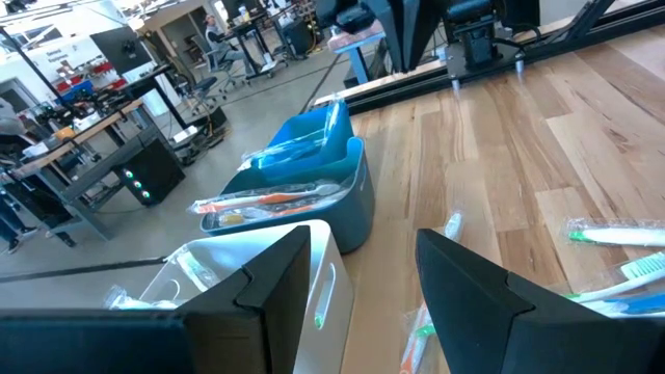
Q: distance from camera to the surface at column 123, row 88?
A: 129.2 in
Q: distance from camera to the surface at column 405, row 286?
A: 12.5 in
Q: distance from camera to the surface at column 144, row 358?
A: 1.4 in
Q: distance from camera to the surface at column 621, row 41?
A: 20.6 in
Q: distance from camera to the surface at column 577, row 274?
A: 10.2 in
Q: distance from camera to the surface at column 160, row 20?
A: 179.0 in
